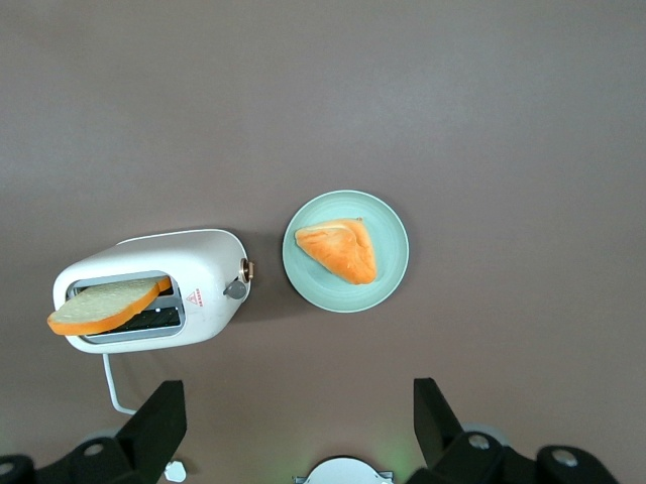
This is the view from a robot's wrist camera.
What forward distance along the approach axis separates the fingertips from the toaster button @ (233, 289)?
~344 mm
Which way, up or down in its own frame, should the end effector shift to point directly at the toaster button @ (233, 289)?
down
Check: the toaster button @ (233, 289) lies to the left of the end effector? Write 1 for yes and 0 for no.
1
